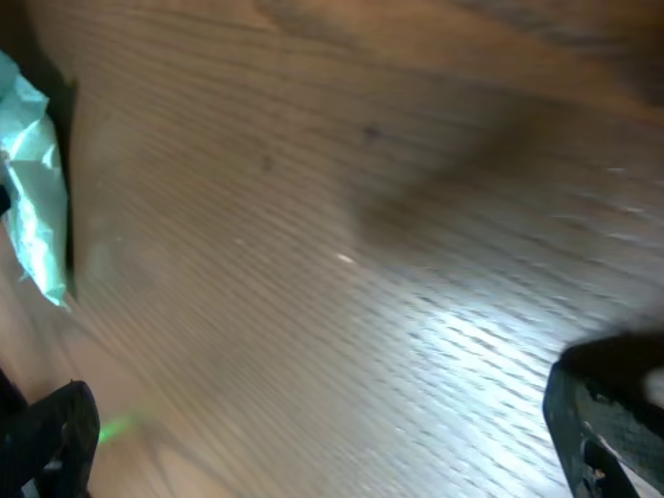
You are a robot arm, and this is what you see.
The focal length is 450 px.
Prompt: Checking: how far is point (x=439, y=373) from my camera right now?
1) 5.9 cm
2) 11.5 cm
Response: 2

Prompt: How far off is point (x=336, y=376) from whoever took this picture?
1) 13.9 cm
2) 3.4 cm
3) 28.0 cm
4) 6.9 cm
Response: 1

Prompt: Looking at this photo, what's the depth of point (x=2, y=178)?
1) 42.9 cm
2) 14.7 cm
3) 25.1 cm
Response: 3

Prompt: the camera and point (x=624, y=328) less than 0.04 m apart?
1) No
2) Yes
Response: 1

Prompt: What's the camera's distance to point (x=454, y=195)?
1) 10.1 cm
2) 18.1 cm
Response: 1

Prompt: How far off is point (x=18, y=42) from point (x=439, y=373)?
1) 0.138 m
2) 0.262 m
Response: 2

